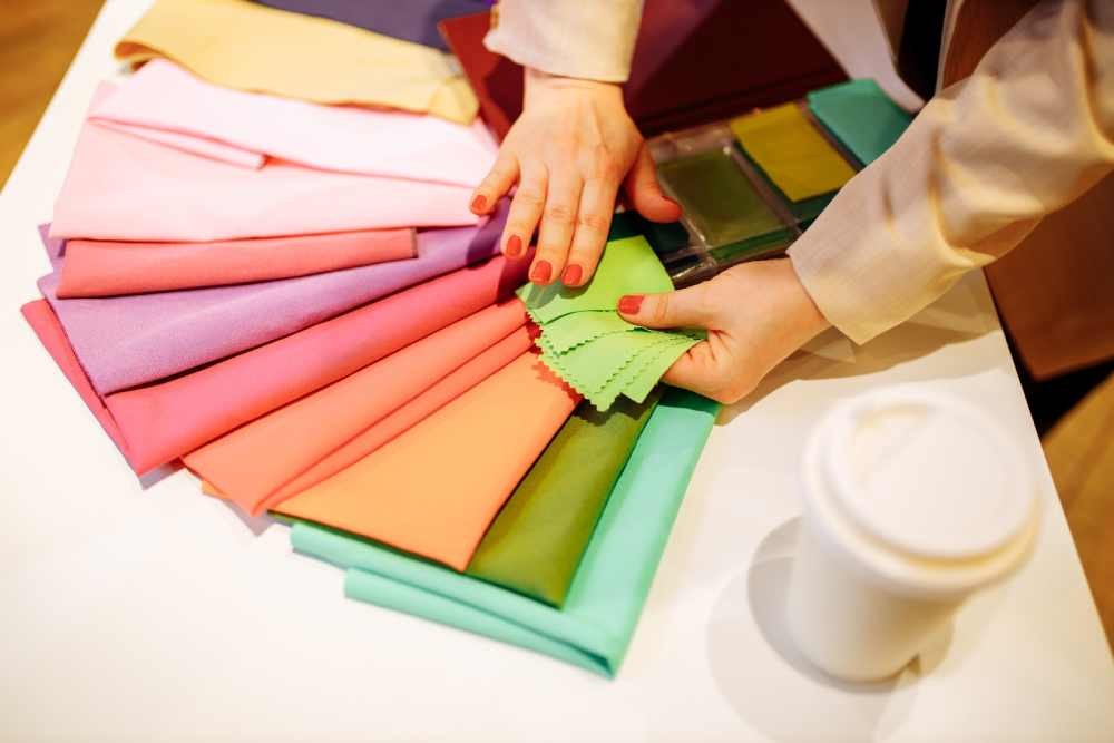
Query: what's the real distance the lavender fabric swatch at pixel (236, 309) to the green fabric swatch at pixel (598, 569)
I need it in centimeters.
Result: 25.2
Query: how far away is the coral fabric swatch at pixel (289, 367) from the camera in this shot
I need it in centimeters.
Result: 62.9
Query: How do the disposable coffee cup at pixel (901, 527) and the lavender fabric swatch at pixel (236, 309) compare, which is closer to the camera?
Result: disposable coffee cup
